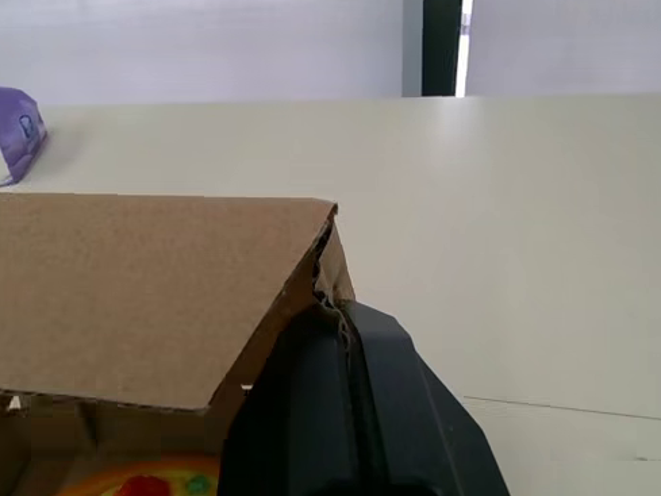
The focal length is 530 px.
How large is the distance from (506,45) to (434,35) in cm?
9.4

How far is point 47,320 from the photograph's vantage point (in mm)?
71

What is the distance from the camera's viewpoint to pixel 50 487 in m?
0.237

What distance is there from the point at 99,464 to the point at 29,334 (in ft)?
0.678

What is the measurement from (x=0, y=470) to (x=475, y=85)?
70.9cm

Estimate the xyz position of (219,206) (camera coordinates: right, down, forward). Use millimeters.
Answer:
(-20, -7, 94)

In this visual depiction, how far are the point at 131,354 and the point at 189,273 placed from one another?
0.66 inches

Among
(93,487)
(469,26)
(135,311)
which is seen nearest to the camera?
(135,311)

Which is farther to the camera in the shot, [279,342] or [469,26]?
[469,26]

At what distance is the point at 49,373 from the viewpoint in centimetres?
6.3

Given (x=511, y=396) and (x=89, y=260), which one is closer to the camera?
(x=89, y=260)

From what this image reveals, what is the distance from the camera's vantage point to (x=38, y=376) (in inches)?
2.46

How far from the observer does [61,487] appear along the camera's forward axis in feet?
0.778

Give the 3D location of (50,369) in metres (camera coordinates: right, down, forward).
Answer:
(-0.035, 0.015, 0.063)

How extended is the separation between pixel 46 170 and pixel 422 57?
49.4 centimetres

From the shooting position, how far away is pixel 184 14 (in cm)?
74.5

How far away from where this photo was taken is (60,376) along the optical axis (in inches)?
2.45

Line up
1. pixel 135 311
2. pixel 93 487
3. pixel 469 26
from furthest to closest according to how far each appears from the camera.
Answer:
pixel 469 26 → pixel 93 487 → pixel 135 311

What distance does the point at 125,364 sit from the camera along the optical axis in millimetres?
63

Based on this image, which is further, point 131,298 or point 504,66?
point 504,66

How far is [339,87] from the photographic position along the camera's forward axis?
0.777 metres

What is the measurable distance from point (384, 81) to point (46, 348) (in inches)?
29.48

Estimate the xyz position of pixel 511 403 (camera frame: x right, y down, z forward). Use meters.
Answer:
(0.089, 0.077, 0.264)
